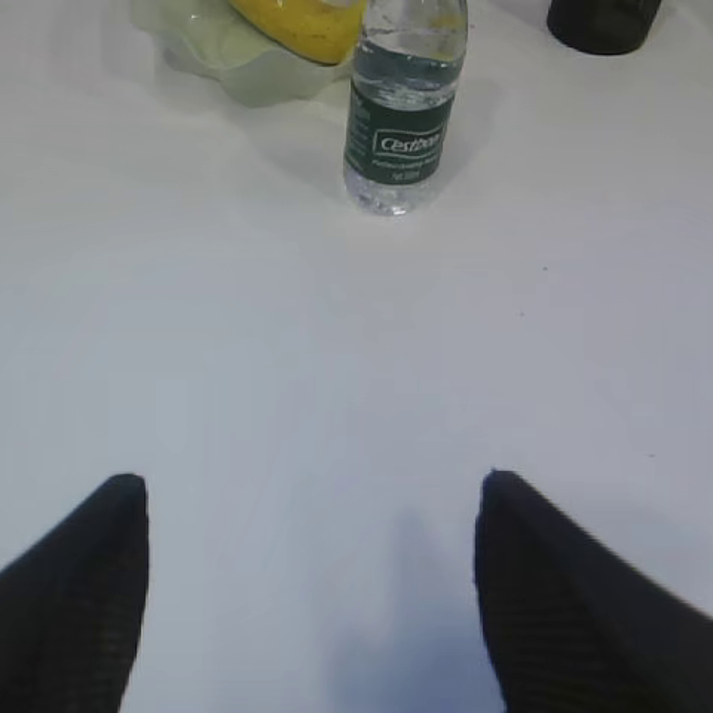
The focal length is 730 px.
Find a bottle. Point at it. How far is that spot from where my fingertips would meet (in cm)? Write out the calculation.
Where the fingertips would meet: pixel (312, 524), depth ≈ 12.0 cm
Bottle: pixel (412, 40), depth ≈ 37.4 cm
Forward = object depth - fingertip depth = 37.4 - 12.0 = 25.4 cm
Right of the fingertips ≈ 5.5 cm
Down from the fingertips ≈ -18.0 cm
Total distance = sqrt(forward^2 + right^2 + down^2) = sqrt(25.4^2 + 5.5^2 + (-18.0)^2) = 31.6 cm
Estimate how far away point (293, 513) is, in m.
0.347
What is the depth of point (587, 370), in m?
0.397
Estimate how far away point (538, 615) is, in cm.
9.4
